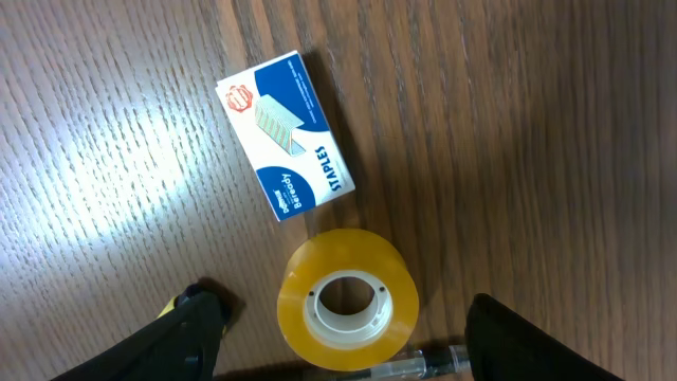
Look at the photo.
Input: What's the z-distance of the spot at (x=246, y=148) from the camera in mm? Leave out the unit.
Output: 119
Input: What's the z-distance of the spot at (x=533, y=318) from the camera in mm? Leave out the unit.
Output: 156
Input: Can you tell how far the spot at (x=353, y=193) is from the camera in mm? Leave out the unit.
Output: 140
